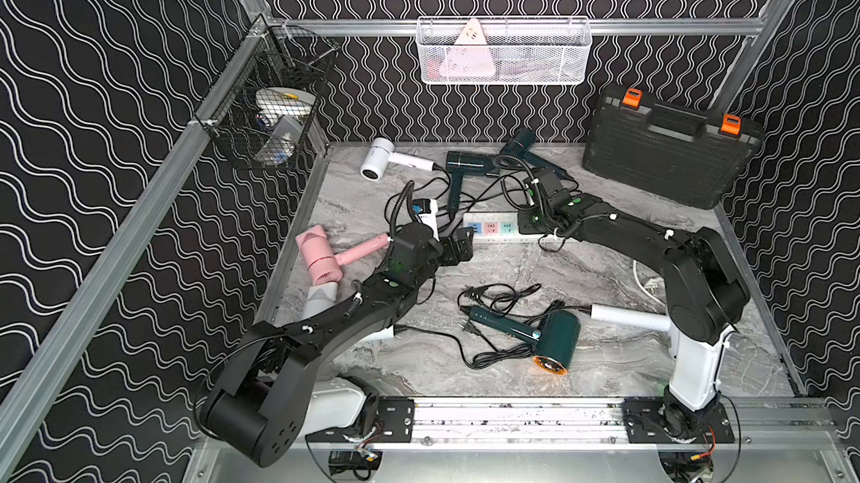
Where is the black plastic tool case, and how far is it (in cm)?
(691, 158), 95.2 cm
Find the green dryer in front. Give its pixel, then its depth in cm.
(555, 338), 81.5 cm
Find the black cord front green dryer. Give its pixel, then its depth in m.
(507, 297), 0.878 m
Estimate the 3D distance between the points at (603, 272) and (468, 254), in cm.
37.2
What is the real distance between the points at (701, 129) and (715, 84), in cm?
29.4
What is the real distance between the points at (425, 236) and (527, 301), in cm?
35.7
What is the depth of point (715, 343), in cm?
52.7
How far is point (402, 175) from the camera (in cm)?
115.9
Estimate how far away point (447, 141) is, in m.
1.270
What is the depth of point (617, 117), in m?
0.966
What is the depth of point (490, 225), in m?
1.008
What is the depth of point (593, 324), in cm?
87.9
